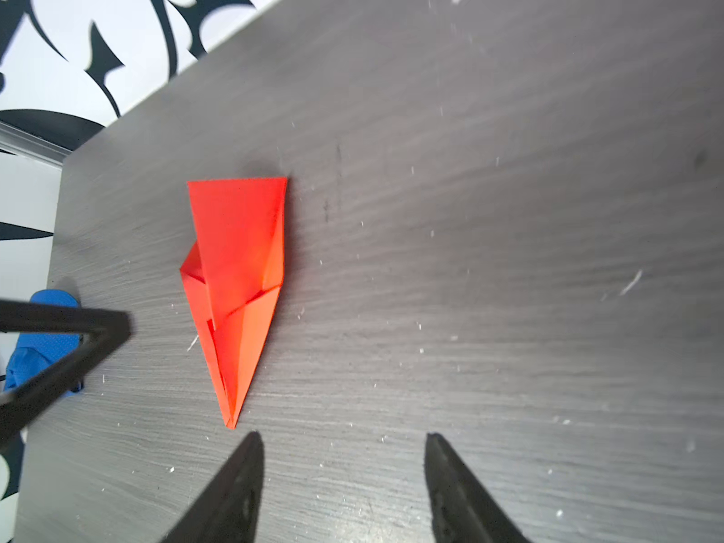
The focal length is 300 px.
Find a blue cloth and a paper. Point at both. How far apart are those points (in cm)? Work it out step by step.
Blue cloth: pixel (33, 347), depth ≈ 42.4 cm
Paper: pixel (232, 270), depth ≈ 24.1 cm
Offset in the image plane ≈ 36.0 cm
Depth offset = 42.4 - 24.1 = 18.3 cm
Total distance = √(offset in the image plane² + depth offset²) = √(36.0² + 18.3²) = 40.4 cm
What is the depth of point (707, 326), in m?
0.133
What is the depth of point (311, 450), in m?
0.223
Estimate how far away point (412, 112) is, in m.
0.221
